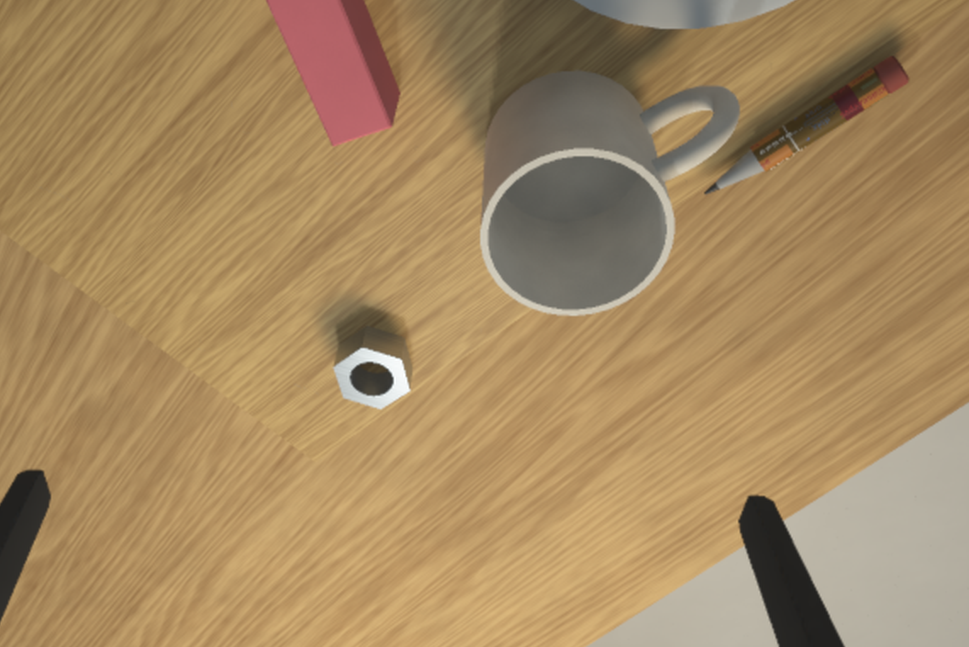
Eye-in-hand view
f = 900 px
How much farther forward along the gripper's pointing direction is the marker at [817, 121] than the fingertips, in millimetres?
283 mm

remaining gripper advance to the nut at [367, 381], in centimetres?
30.2 cm

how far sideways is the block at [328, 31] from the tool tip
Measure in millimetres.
left 34 mm

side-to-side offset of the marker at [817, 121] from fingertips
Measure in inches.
right 6.9 in

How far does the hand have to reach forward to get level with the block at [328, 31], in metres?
0.271 m

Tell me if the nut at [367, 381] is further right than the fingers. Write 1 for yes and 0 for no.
0

